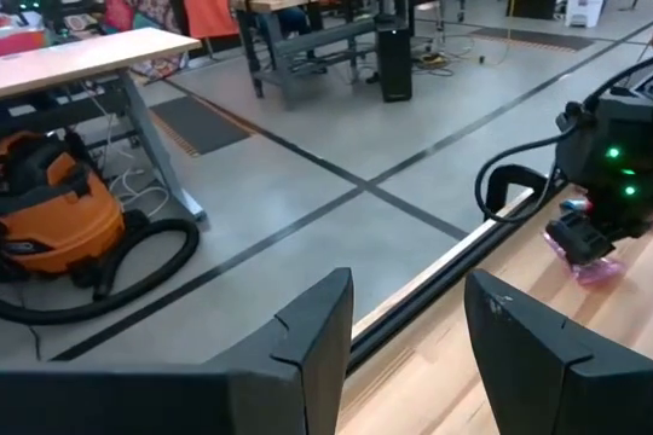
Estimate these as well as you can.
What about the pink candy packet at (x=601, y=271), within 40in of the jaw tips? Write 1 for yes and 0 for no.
1
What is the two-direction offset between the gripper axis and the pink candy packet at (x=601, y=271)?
right 10.2in; down 6.4in
